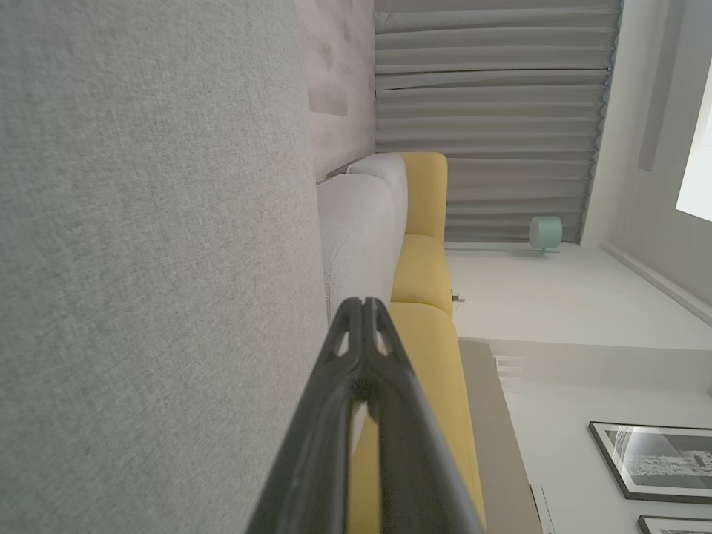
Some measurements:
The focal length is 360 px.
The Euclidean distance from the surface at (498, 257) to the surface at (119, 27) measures 348 cm.
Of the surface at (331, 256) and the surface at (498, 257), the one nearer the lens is the surface at (331, 256).
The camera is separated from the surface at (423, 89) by 336 cm.
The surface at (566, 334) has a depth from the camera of 202 cm.
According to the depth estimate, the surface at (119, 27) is 13 cm from the camera.
